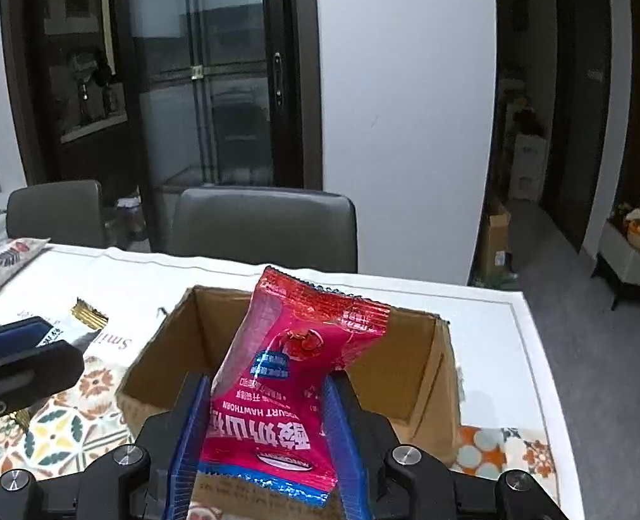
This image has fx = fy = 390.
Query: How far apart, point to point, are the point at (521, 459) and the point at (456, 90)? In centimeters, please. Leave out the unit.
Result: 115.2
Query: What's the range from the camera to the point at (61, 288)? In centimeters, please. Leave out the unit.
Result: 62.0
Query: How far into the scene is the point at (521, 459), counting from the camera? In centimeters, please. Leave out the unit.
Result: 34.3
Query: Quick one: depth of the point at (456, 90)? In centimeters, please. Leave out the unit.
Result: 116.4
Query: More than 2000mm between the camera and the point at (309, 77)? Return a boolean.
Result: false
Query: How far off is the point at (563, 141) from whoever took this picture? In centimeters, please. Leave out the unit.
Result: 264.9
